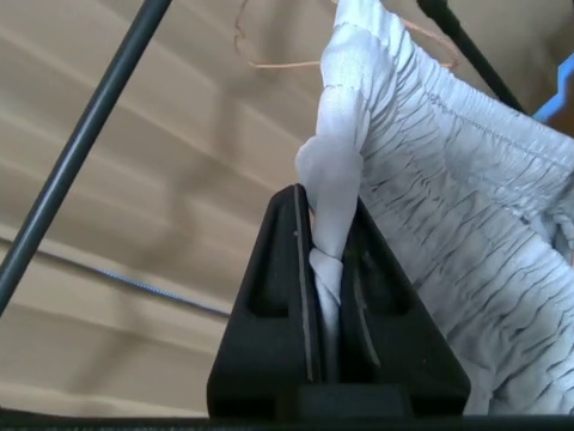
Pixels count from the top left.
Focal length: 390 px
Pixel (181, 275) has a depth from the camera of 73.3 centimeters.
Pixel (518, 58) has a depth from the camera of 102.9 centimeters.
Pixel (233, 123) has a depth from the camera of 72.5 centimeters.
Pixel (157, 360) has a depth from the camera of 79.9 centimeters.
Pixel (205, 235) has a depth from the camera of 78.1 centimeters.
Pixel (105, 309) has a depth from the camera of 70.3 centimeters.
